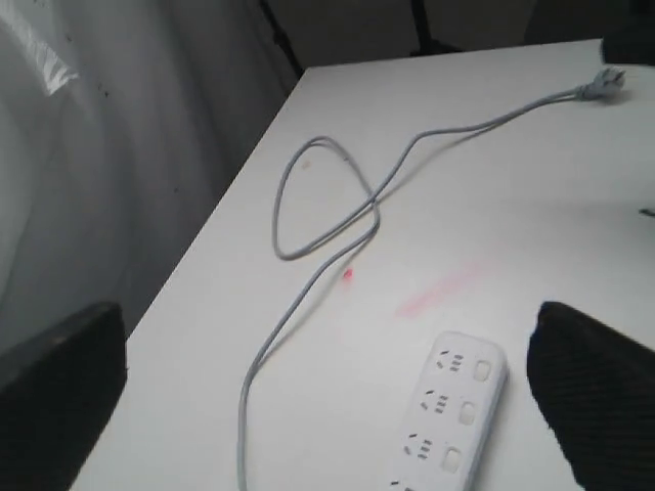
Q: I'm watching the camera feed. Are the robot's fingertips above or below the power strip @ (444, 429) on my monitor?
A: Above
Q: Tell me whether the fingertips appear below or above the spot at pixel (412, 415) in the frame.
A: Above
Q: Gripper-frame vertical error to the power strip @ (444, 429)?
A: 262 millimeters down
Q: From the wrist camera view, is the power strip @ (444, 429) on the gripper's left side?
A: No
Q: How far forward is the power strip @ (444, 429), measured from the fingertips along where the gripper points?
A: 262 millimeters
